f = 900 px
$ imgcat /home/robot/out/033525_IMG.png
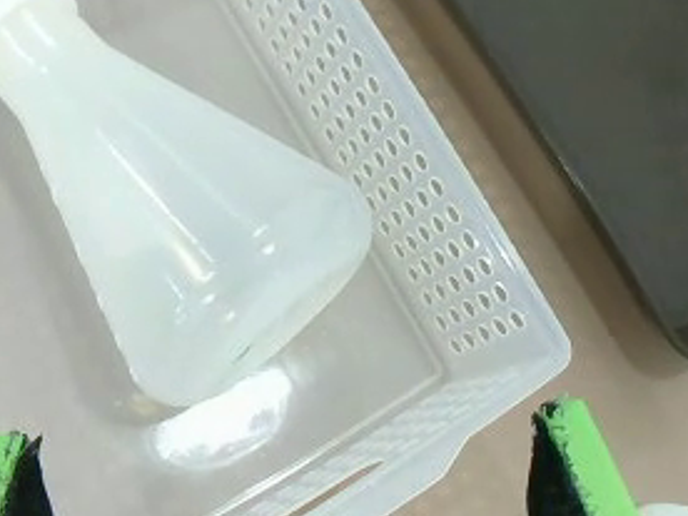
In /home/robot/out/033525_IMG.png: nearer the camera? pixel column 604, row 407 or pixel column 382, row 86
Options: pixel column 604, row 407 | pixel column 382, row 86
pixel column 382, row 86
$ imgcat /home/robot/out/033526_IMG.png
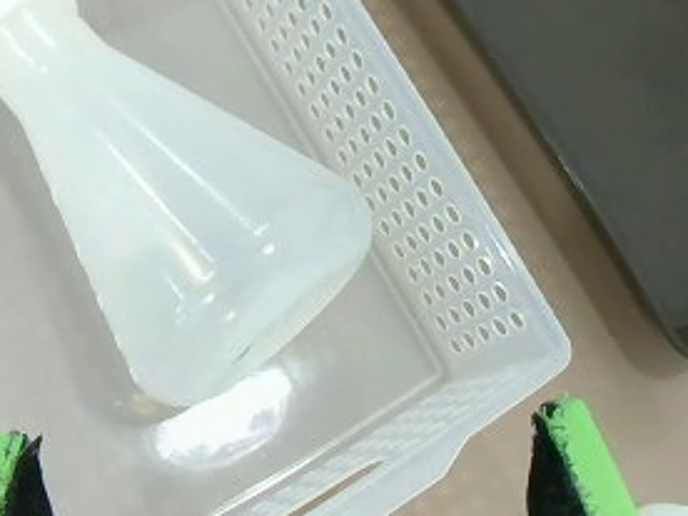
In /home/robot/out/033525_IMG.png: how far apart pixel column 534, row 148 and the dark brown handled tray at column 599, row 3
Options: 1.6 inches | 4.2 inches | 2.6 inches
4.2 inches
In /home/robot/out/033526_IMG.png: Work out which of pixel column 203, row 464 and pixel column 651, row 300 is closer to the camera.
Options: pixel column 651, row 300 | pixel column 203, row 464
pixel column 203, row 464
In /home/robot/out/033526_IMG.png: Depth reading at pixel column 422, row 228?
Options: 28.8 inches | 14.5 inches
14.5 inches
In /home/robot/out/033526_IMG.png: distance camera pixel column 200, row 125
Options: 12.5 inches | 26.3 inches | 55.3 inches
12.5 inches
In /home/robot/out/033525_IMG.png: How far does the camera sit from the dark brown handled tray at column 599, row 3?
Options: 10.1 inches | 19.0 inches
19.0 inches
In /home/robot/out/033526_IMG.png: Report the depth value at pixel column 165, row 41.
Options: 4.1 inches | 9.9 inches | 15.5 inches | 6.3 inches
15.5 inches
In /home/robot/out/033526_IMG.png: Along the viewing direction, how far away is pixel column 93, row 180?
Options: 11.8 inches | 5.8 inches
11.8 inches
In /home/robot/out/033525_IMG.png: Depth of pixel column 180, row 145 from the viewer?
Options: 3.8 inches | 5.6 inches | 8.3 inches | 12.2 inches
12.2 inches
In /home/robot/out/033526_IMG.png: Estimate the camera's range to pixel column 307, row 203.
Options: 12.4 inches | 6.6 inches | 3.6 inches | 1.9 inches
12.4 inches
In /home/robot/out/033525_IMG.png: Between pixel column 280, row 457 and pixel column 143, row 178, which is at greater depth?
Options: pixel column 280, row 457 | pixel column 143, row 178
pixel column 280, row 457
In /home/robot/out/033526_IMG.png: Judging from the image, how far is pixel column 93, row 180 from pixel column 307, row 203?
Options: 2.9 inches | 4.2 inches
2.9 inches
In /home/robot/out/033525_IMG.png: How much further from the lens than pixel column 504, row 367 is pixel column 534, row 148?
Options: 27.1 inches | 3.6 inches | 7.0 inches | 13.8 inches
3.6 inches
